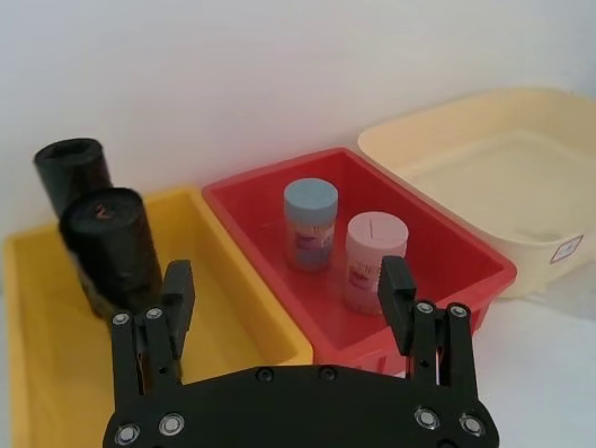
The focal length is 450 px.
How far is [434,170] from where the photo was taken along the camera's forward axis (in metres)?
0.61

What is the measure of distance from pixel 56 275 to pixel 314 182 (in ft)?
0.86

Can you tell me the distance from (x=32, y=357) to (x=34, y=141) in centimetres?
17.8

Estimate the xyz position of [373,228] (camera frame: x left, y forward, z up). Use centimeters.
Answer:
(-6.2, 36.9, -0.4)

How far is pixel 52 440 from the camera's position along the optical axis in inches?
11.10

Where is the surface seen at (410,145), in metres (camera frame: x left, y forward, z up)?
(-0.146, 0.584, 0.103)

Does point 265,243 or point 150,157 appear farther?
point 265,243

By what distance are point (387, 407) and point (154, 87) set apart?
362 mm

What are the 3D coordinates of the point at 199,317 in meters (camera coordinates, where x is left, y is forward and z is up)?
(0.088, 0.392, -0.083)

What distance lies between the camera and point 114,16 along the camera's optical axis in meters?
0.34

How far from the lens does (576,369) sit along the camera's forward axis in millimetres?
367

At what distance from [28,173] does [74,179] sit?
109 mm

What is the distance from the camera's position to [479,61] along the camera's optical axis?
0.62m

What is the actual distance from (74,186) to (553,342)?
1.323 feet

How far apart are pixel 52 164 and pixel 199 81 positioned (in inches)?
6.79

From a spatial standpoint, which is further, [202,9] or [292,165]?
[292,165]

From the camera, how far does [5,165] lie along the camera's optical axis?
35.8cm

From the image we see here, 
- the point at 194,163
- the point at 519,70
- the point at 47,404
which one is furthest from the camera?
the point at 519,70

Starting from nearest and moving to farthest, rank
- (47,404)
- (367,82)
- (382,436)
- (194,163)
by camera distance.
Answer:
1. (382,436)
2. (47,404)
3. (194,163)
4. (367,82)

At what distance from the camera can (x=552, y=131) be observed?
0.67m

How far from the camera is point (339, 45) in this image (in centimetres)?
48.4

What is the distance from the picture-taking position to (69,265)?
1.353 ft
